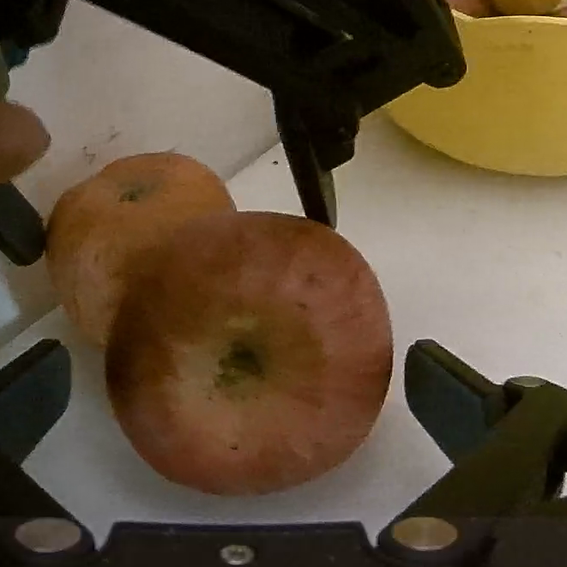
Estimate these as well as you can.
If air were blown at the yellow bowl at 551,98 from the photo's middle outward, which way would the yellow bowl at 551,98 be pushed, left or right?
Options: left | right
right
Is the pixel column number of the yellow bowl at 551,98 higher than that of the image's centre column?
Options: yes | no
yes
